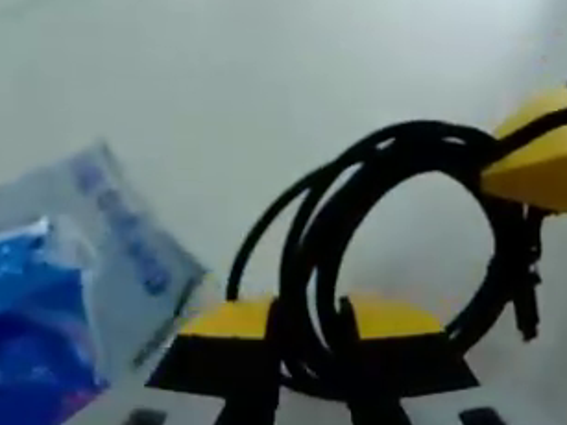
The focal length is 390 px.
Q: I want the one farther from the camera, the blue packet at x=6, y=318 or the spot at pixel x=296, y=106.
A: spot at pixel x=296, y=106
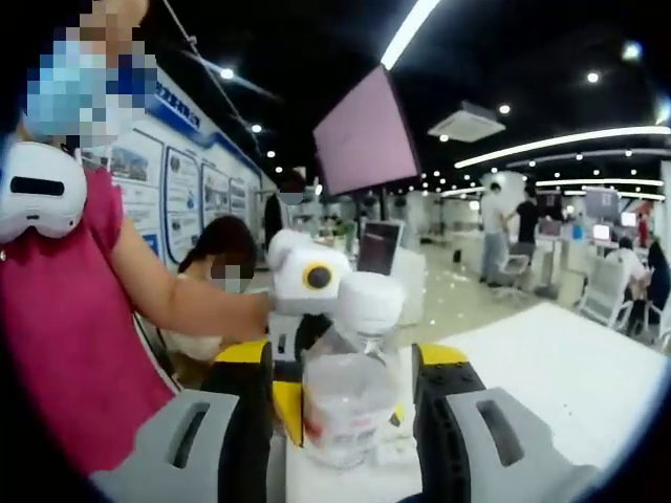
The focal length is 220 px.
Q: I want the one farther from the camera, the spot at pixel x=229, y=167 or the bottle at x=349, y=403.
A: spot at pixel x=229, y=167
